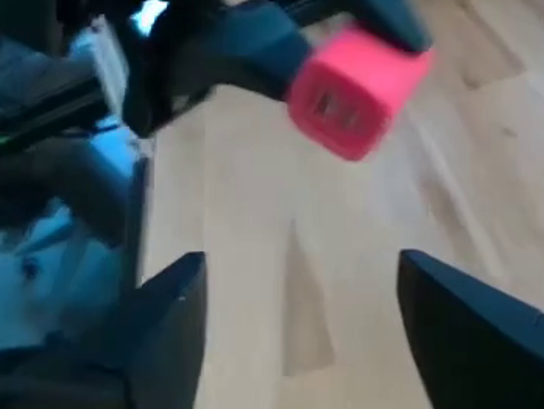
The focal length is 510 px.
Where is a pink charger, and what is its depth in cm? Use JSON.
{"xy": [359, 78], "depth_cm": 15.2}
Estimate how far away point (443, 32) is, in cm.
43.2
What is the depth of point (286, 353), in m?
0.30
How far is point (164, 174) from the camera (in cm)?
45.8
